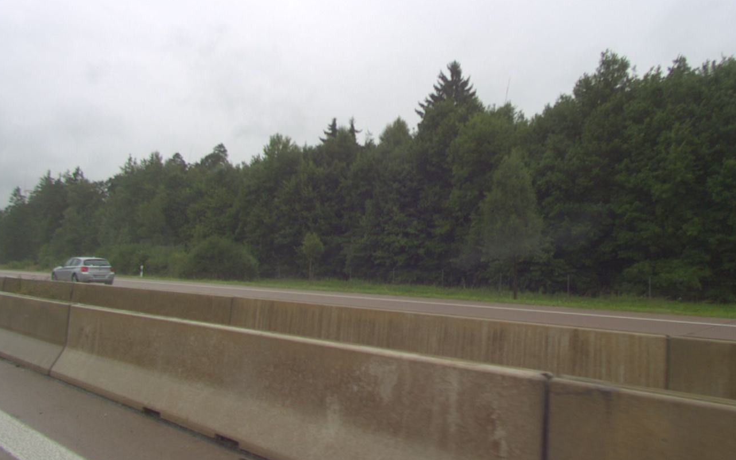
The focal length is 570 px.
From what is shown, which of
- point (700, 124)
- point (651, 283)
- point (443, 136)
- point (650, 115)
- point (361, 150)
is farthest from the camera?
point (361, 150)

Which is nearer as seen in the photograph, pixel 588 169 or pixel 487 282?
pixel 588 169

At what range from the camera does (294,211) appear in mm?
67836

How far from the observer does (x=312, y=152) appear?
68.5 metres

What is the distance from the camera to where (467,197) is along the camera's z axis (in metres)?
49.4

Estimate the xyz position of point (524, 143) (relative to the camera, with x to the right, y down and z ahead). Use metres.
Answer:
(13.24, -7.06, 48.19)

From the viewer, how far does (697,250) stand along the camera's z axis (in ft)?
121

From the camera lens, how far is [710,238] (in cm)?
3616

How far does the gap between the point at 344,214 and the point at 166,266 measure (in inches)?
753

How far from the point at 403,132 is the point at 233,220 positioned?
998 inches

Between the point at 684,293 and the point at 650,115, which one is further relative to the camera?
the point at 650,115

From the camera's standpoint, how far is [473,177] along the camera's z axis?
175 ft

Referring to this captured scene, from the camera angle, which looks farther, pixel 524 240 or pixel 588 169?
pixel 588 169

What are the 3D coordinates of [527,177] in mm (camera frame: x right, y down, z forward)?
(9792, -3120, 34806)

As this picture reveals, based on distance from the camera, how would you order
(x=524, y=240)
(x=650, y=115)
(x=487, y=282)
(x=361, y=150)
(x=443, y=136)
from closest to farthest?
(x=524, y=240) → (x=650, y=115) → (x=487, y=282) → (x=443, y=136) → (x=361, y=150)

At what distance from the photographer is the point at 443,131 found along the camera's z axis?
5542cm

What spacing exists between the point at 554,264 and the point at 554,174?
6.77 metres

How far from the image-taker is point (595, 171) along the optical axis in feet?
159

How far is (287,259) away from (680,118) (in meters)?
42.7

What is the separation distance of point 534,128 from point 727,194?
1970 centimetres

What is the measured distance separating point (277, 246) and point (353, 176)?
1252 centimetres

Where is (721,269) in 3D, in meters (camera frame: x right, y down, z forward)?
(22.87, 2.49, 36.54)

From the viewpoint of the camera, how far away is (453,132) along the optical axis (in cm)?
5469
